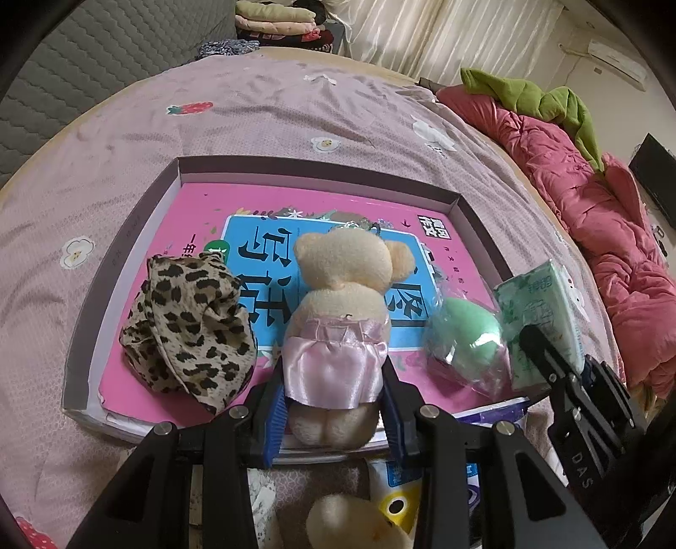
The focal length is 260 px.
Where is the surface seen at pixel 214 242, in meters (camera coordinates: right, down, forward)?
(-0.090, -0.040, 0.177)

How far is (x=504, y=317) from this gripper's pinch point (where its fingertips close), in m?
0.11

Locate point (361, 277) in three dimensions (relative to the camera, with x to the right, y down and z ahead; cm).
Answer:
(1.2, -0.8, 11.9)

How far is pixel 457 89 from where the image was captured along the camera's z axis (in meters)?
0.67

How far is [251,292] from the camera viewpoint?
160 mm

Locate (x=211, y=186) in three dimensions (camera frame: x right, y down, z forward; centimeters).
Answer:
(-11.7, -10.2, 20.9)

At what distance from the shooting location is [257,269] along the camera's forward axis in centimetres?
17.2

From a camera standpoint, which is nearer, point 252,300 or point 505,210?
point 252,300

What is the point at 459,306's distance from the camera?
0.14m

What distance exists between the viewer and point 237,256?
0.572 feet

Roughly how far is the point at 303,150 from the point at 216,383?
0.28 meters

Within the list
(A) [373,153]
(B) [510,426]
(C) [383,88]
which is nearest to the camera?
(B) [510,426]

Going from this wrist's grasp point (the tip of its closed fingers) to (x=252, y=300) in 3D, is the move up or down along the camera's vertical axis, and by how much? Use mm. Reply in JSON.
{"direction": "up", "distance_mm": 32}

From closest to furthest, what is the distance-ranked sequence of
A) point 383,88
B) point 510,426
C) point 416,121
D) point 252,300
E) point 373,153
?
point 510,426 → point 252,300 → point 373,153 → point 416,121 → point 383,88

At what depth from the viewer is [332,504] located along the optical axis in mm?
72

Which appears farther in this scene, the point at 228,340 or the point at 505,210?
the point at 505,210

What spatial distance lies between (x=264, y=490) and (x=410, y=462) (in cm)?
6.8

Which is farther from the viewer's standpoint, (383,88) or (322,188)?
(383,88)

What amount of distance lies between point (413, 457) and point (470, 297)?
179 millimetres

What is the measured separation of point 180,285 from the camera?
0.251 feet

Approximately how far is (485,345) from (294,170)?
0.705ft

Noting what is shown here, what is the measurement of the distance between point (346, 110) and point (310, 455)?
48.0cm

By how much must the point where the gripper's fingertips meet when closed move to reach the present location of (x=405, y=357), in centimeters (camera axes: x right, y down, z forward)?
(4.5, 0.5, 2.9)

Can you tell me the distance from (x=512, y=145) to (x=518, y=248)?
0.68 meters

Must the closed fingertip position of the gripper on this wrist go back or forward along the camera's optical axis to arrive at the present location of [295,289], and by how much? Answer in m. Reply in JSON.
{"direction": "forward", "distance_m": 0.039}

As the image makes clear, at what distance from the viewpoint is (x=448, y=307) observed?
0.15 meters

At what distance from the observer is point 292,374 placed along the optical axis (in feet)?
0.32
